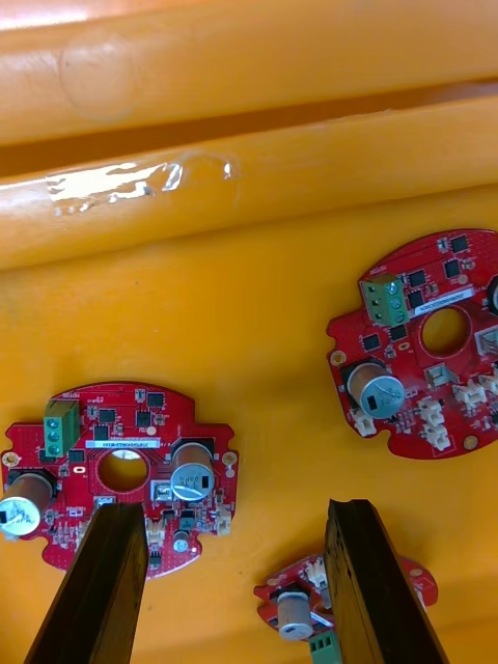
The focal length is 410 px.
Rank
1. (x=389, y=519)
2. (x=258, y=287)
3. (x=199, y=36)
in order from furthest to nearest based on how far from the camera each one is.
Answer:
(x=389, y=519)
(x=258, y=287)
(x=199, y=36)

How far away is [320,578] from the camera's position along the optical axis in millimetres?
184

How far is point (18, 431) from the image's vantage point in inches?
5.97

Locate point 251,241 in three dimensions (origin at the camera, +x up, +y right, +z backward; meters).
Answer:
(0.027, 0.004, -0.139)

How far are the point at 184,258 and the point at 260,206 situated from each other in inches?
2.73

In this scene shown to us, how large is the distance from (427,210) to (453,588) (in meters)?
0.21

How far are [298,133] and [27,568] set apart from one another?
0.21 m

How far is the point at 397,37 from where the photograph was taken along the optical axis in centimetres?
6.4

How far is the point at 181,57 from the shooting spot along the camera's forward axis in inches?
2.46

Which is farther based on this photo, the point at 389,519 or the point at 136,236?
the point at 389,519

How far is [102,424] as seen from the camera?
0.510 feet

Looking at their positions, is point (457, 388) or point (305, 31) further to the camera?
point (457, 388)

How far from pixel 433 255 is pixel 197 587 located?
0.19 m

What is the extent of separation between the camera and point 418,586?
20.0cm

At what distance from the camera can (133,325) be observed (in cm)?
14.5

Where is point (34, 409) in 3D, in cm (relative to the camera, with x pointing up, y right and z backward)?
(-3.3, -7.8, -15.4)

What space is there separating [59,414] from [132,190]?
10.1 cm

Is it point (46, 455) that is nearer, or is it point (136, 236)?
point (136, 236)

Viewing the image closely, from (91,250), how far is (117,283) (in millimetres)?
68

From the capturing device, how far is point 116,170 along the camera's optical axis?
6.7 cm

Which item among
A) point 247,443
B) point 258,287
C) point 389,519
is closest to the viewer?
point 258,287

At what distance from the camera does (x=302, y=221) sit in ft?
0.45

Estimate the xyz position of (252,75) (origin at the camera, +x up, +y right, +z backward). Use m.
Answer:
(0.039, 0.002, -0.064)
